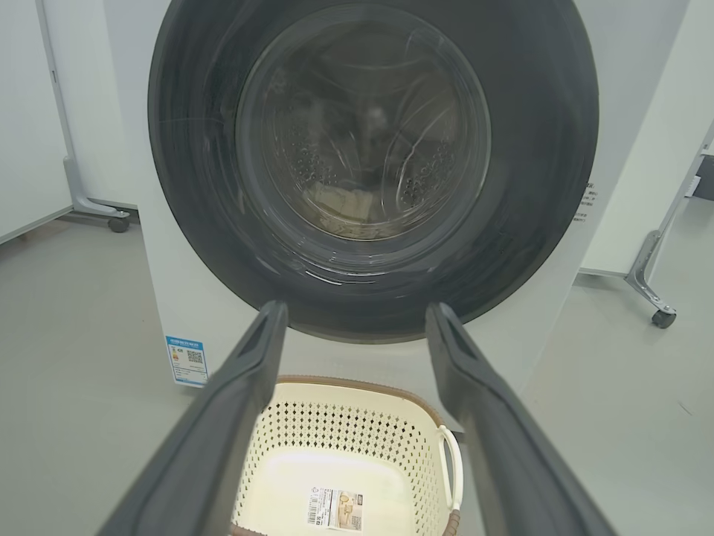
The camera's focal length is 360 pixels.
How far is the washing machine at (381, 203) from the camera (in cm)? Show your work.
Physical size ≈ 57.9 cm
Opposite edges: (138, 203), (605, 203)
Size in pixels = 605 - 138 = 467 px
Distance from the camera = focal length × physical size / size in pixels = 360 × 57.9 / 467 = 44.6 cm
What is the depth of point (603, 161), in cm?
38.7
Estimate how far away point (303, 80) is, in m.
0.423
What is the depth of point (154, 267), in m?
0.535
